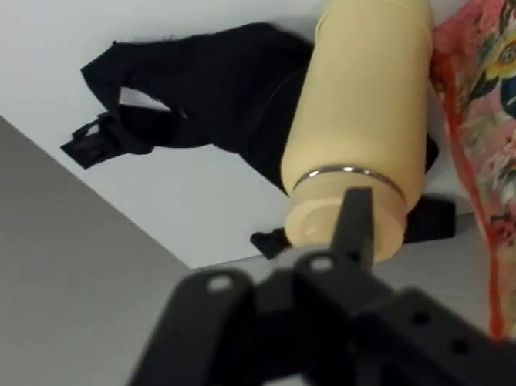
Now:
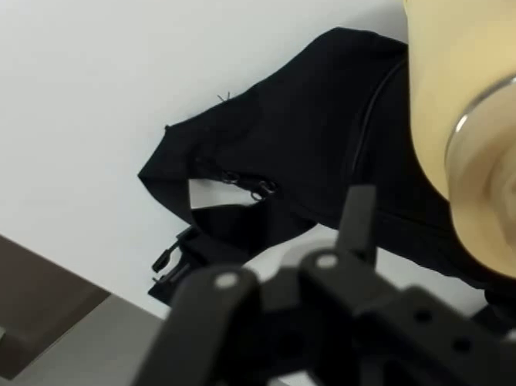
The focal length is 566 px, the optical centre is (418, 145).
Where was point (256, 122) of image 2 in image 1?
[188, 68]
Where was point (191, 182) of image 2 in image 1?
[124, 88]
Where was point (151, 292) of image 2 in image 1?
[63, 147]
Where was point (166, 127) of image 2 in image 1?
[114, 42]
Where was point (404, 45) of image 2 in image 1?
[314, 50]
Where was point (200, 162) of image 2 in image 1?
[136, 80]
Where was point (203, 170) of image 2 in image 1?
[137, 86]
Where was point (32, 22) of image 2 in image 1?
out of view
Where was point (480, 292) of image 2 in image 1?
hidden
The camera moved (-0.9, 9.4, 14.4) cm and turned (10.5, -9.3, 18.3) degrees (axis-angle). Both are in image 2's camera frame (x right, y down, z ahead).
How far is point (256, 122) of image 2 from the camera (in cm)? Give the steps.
Same point in image 1: (188, 68)
Lens distortion: small
Without the rotation = (188, 68) rotated by (-10.5, 9.3, -18.3) degrees = (292, 230)
Disparity in y = 230 - 122 = 108 px
Pixels from centre = 230 - 145 = 85 px
Depth = (focal length * move down - pixels from centre * move ahead) / disparity = (566 * 9.4 - 85 * 14.4) / 108 = (5320.4 - 1224) / 108 = 4096.4 / 108 = 37.9 cm
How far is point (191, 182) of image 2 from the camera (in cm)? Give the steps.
Same point in image 1: (124, 88)
Lens distortion: small
Without the rotation = (124, 88) rotated by (-10.5, 9.3, -18.3) degrees = (242, 267)
Disparity in y = 267 - 182 = 85 px
Pixels from centre = 267 - 145 = 122 px
Depth = (focal length * move down - pixels from centre * move ahead) / disparity = (566 * 9.4 - 122 * 14.4) / 85 = (5320.4 - 1756.8) / 85 = 3563.6 / 85 = 41.9 cm
